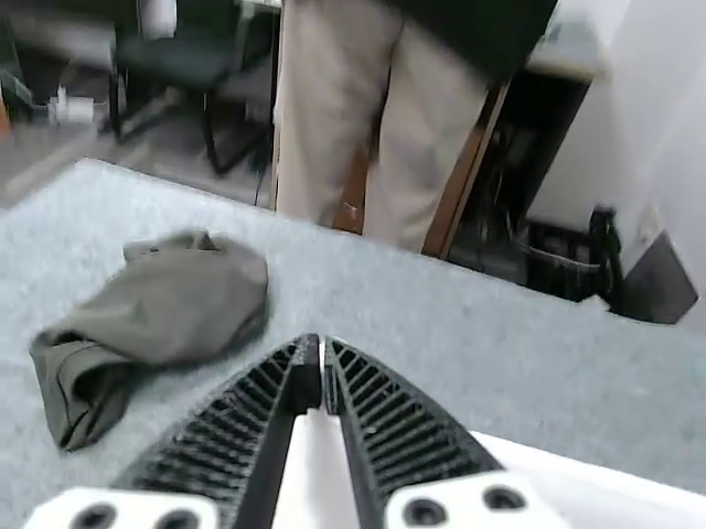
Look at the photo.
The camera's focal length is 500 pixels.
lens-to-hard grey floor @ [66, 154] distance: 1.77 meters
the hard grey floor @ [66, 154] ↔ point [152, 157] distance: 0.30 meters
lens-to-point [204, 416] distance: 0.10 meters
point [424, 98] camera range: 0.71 meters
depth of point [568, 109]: 1.23 meters
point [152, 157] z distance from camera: 1.77 meters
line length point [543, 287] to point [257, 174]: 0.99 meters
